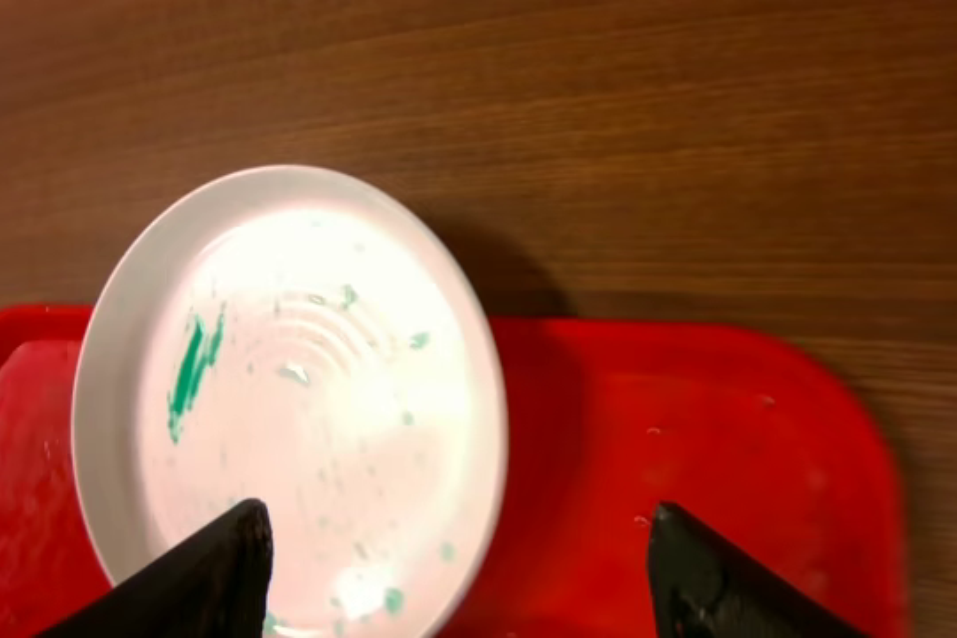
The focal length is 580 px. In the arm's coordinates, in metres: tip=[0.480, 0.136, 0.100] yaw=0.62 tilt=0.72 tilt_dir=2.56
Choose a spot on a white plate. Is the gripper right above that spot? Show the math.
White plate: at (289, 383)
Where the gripper would land: (556, 490)
Gap right in the picture ≈ -0.103 m
Gap up in the picture ≈ 0.038 m
Picture right, in the arm's axes = (cos(yaw), sin(yaw)) = (cos(0.62), sin(0.62)) = (0.814, 0.581)
Picture up, in the arm's axes = (-sin(yaw), cos(yaw)) = (-0.581, 0.814)
Move = gap right · picture right + gap up · picture up = -0.103 · (0.814, 0.581) + 0.038 · (-0.581, 0.814) = (-0.106, -0.029) m
New position = tip + move = (0.480, 0.136) + (-0.106, -0.029) = (0.374, 0.107) m
Length of the move = √((-0.106)² + (-0.029)²) = 0.110 m
Lined up (within 0.02 m)? 0.110 ≥ 0.02, so no
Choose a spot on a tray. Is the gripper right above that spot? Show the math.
Tray: at (683, 413)
Where the gripper would land: (556, 490)
Gap right in the picture ≈ 0.042 m
Gap up in the picture ≈ 0.024 m
Picture right, in the arm's axes = (cos(yaw), sin(yaw)) = (cos(0.62), sin(0.62)) = (0.814, 0.581)
Picture up, in the arm's axes = (-sin(yaw), cos(yaw)) = (-0.581, 0.814)
Move = gap right · picture right + gap up · picture up = 0.042 · (0.814, 0.581) + 0.024 · (-0.581, 0.814) = (0.020, 0.044) m
New position = tip + move = (0.480, 0.136) + (0.020, 0.044) = (0.500, 0.180) m
Length of the move = √(0.020² + 0.044²) = 0.048 m
Lined up (within 0.02 m)? 0.048 ≥ 0.02, so no
